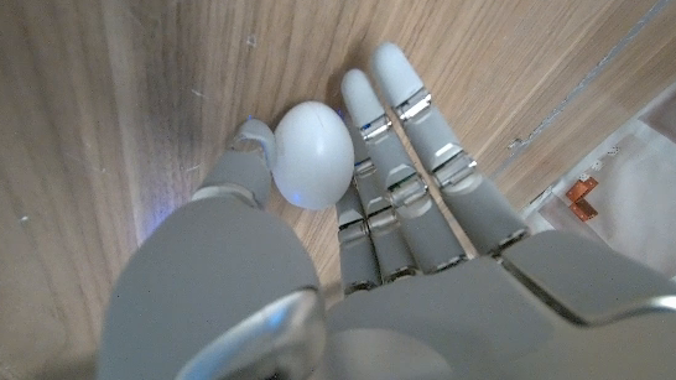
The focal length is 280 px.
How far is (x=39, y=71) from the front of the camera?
9.4 cm

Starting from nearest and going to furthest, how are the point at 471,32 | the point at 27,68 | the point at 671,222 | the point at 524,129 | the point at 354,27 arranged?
the point at 27,68 → the point at 354,27 → the point at 471,32 → the point at 524,129 → the point at 671,222

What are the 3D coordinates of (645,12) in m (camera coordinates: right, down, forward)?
(0.252, -0.132, 0.227)

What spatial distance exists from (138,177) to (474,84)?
0.21 metres

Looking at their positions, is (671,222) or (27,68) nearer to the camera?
(27,68)

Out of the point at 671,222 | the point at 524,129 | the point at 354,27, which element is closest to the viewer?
the point at 354,27

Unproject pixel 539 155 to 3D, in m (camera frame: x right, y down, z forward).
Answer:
(0.270, -0.042, 0.366)

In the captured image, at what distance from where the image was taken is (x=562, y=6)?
0.590ft

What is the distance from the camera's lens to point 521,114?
26.1cm

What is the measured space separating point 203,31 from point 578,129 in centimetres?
44.4

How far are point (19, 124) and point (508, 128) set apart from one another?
0.33m

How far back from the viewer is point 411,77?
0.364ft

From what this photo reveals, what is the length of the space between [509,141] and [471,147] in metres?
0.06

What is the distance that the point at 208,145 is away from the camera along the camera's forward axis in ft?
0.46

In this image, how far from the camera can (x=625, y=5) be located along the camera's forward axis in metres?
0.21

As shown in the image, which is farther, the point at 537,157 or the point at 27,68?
the point at 537,157

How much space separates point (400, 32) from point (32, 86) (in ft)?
0.48

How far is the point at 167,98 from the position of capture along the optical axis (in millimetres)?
117

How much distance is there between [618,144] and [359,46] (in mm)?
532

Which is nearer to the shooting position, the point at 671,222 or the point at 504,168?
the point at 504,168

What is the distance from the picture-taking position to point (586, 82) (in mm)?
270

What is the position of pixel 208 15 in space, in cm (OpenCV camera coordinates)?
(-4.6, -5.7, 10.3)

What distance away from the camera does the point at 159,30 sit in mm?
100
